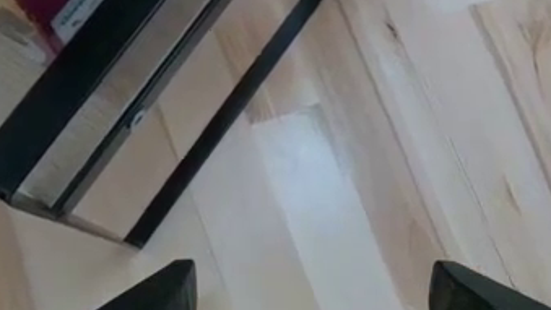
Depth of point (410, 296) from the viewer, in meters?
0.293 m.

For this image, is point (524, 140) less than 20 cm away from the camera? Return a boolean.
False

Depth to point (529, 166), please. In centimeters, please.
31.9 cm.

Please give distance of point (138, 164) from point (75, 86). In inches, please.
7.2 in.

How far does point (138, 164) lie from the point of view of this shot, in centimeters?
29.3 cm.

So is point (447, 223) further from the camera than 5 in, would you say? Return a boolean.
True

